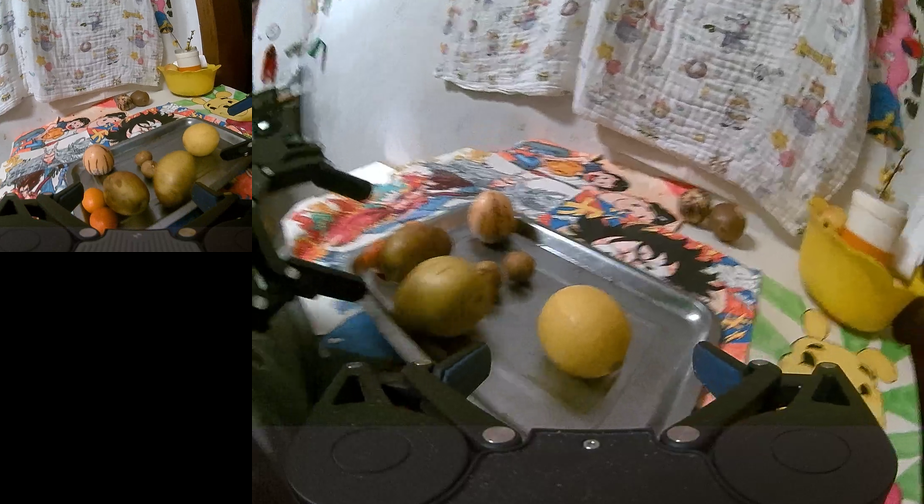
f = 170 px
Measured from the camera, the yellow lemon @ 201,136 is 23.9 centimeters away.
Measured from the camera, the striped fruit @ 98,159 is 25.7 centimeters away.
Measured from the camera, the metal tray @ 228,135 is 28.2 centimeters away.
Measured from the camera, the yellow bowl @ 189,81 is 48.5 centimeters away.
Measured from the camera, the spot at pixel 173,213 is 16.5 centimeters away.
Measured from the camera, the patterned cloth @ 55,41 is 42.7 centimeters away.
